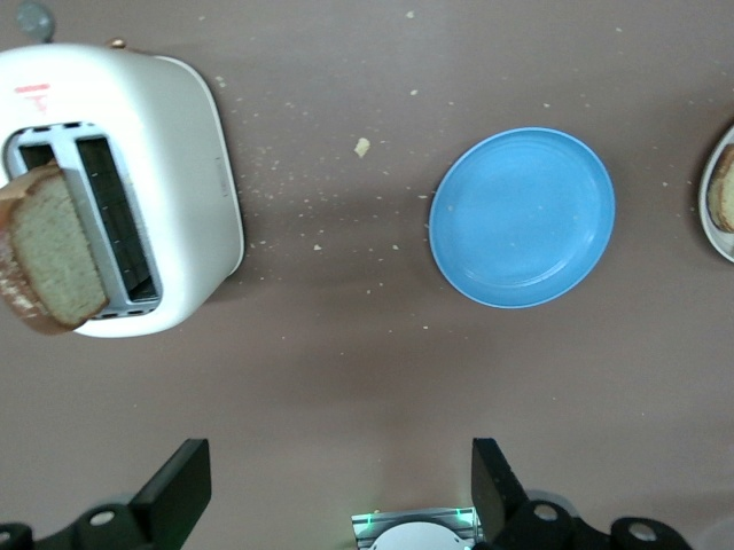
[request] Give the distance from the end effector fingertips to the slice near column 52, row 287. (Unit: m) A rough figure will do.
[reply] ~0.25 m
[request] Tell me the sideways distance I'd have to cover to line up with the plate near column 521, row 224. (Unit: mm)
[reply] right: 177 mm
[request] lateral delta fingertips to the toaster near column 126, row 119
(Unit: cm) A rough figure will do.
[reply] left: 16 cm
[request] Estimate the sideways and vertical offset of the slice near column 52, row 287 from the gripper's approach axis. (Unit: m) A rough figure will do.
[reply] left: 0.20 m; up: 0.05 m
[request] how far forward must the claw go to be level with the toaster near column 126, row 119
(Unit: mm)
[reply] ~158 mm
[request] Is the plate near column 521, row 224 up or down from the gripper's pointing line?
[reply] up
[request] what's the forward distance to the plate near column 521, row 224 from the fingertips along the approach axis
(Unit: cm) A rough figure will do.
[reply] ~34 cm
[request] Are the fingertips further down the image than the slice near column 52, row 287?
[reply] yes
